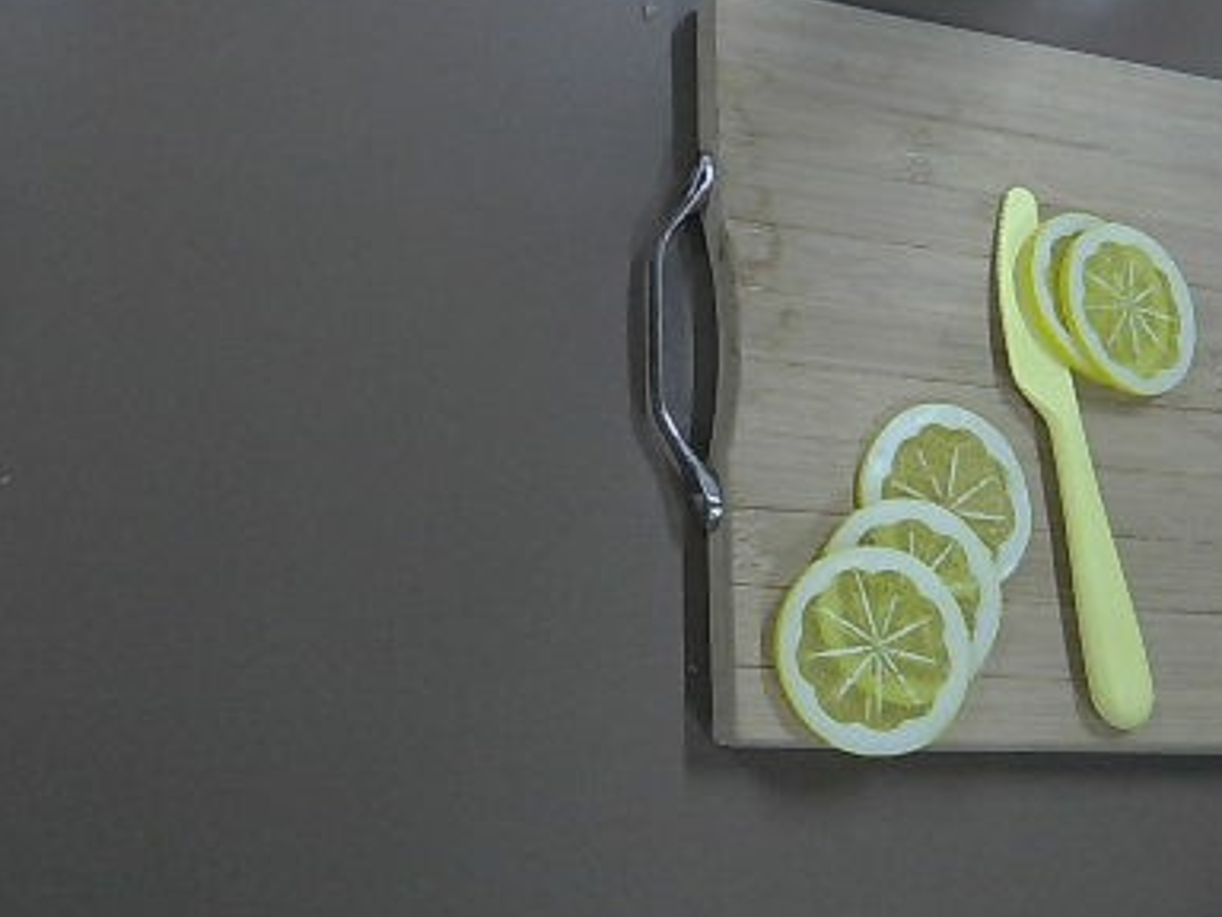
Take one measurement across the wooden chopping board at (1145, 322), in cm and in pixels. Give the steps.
Actual size ≈ 23.7 cm
Opposite edges: (1145, 68), (1145, 746)
Apparent size = 746 − 68 = 678 px
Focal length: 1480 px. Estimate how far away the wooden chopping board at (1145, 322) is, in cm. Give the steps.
Depth = focal length × actual size ÷ apparent size = 1480 × 23.7 ÷ 678 = 51.7 cm
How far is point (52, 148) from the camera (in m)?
0.403
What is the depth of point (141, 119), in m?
0.414
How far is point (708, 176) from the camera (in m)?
0.459
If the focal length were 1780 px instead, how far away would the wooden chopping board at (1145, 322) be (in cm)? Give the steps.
Depth = focal length × actual size ÷ apparent size = 1780 × 23.7 ÷ 678 = 62.2 cm
